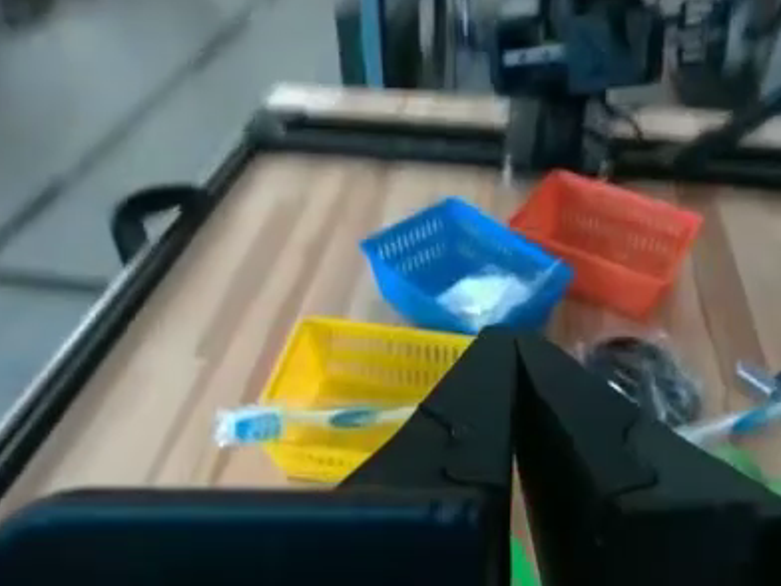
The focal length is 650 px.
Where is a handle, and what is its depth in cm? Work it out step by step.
Pixel: (178, 198)
Edge pixels: (111, 241), (187, 186)
Span in the image = √((187 - 111)² + (241 - 186)²) = 94 px
Physical span ≈ 9.3 cm
Depth = focal length · physical span / span in the image = 650 · 9.3 / 94 = 64.3 cm
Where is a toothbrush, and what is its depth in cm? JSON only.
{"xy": [254, 423], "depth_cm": 39.5}
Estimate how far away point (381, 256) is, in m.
0.577
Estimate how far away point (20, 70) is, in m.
3.311
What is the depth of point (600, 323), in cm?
57.3
